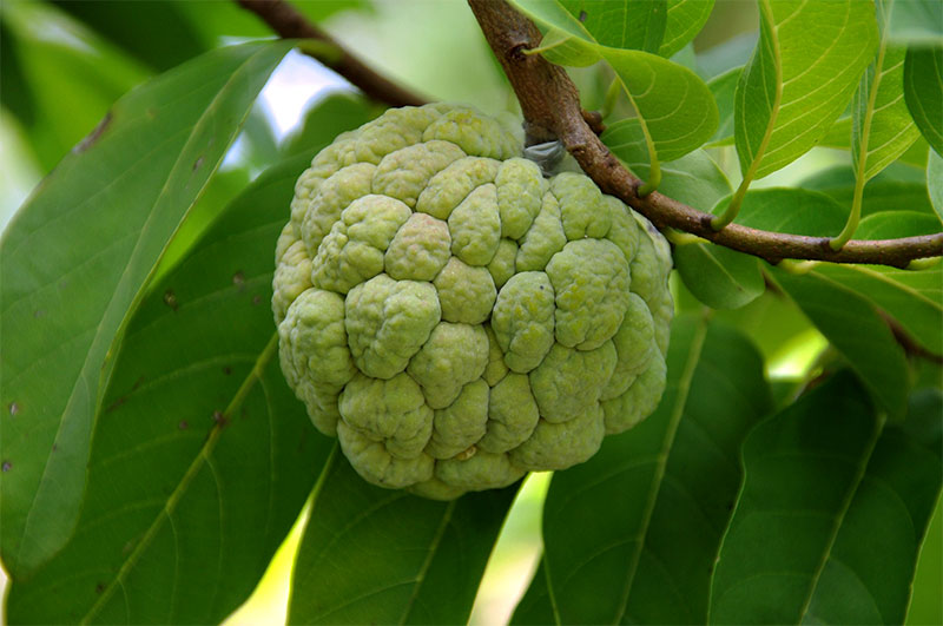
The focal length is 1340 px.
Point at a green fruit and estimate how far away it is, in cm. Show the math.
Location: (463, 305)
Opposite edges: (294, 206), (651, 408)
Apparent size = √((651 - 294)² + (408 - 206)²) = 410 px
Real size ≈ 8.3 cm
Distance from the camera = focal length × real size / apparent size = 1340 × 8.3 / 410 = 27.1 cm
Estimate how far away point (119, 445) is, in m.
0.323
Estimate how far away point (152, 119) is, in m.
0.333
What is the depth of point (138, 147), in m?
0.328
